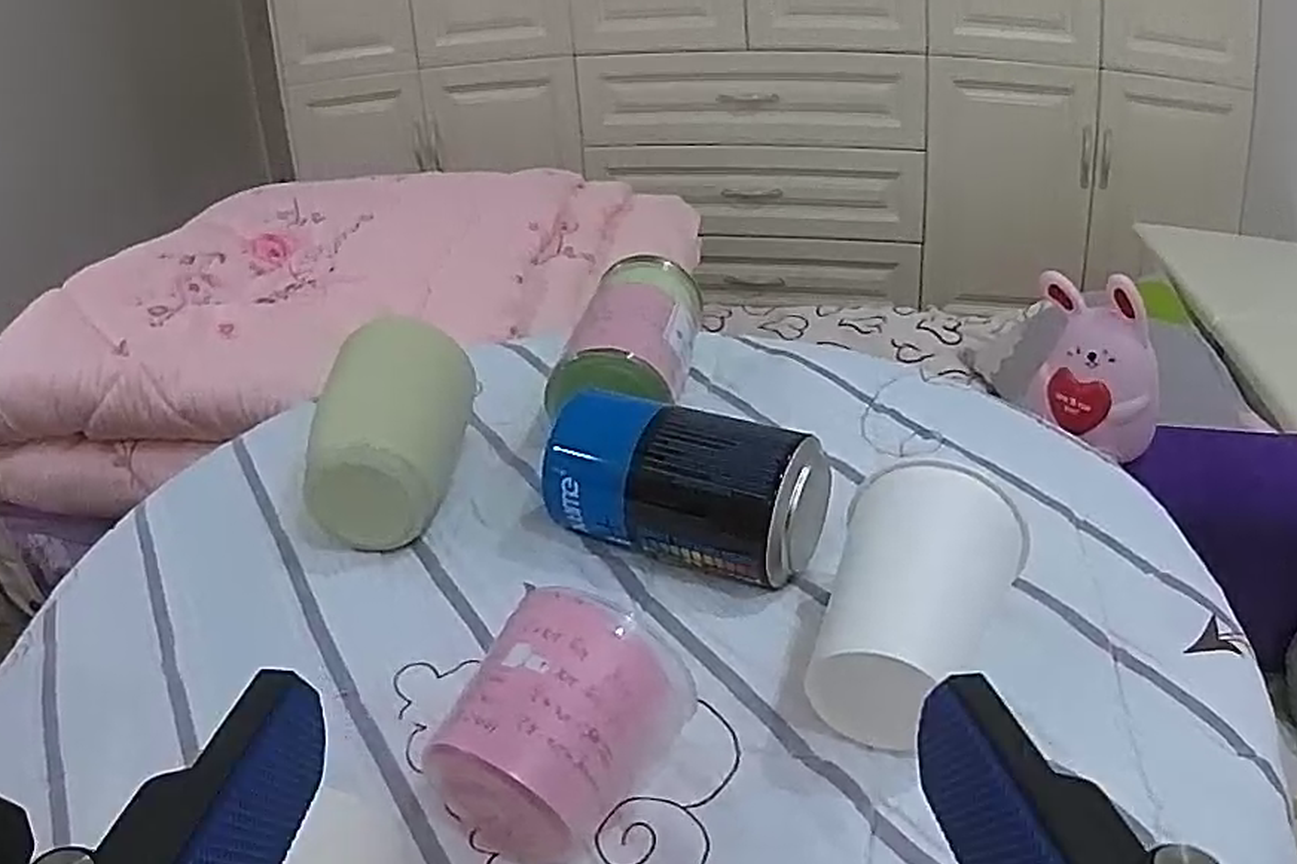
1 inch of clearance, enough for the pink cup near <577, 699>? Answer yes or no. No.
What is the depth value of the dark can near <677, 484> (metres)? Approx. 0.364 metres.
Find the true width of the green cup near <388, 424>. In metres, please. Approx. 0.071 metres.
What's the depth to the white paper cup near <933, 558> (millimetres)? Approx. 291 millimetres.
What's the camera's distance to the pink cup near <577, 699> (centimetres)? Approx. 26.0 centimetres.
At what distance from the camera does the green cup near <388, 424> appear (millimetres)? Approx. 404 millimetres.
